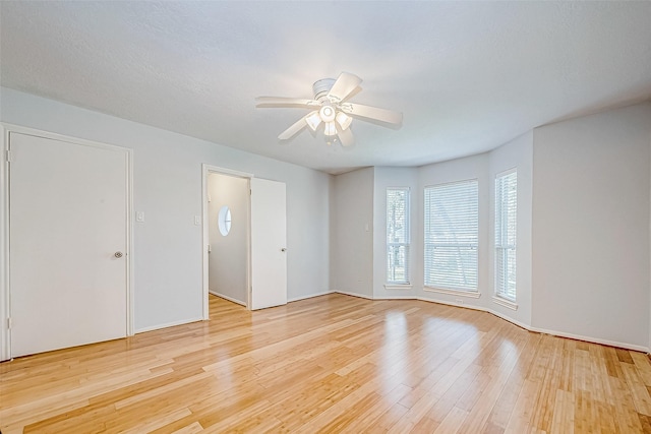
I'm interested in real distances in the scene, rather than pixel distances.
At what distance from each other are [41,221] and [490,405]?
4.08m

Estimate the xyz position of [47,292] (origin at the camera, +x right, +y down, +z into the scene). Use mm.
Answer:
(-2650, 717, 2686)

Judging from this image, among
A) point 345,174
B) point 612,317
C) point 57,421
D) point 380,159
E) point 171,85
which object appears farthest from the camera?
point 345,174

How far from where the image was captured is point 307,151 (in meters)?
4.32

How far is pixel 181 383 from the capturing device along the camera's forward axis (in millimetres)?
2178

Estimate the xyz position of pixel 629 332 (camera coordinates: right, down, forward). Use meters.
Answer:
(3.05, 1.17, 2.83)

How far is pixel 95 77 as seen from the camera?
91.3 inches

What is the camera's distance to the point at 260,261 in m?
4.52

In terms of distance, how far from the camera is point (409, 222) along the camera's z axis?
5172 mm

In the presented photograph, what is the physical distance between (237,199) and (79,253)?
2.37 meters

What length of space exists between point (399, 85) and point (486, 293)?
353 cm

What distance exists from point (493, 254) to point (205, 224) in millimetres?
4144

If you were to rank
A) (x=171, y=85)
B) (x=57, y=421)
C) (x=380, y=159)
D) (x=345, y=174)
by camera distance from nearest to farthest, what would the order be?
(x=57, y=421) < (x=171, y=85) < (x=380, y=159) < (x=345, y=174)

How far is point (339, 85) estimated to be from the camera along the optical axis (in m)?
1.88

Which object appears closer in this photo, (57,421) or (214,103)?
(57,421)

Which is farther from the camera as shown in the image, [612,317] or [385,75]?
[612,317]

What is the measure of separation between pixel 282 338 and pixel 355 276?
8.25 ft

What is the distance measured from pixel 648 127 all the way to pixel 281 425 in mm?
4206

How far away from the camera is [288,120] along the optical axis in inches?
123

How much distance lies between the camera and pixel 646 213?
2777 mm

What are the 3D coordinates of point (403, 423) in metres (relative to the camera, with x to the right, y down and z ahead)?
(0.48, 1.27, 1.74)

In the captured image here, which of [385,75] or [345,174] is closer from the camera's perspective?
[385,75]

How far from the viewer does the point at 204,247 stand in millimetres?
3824
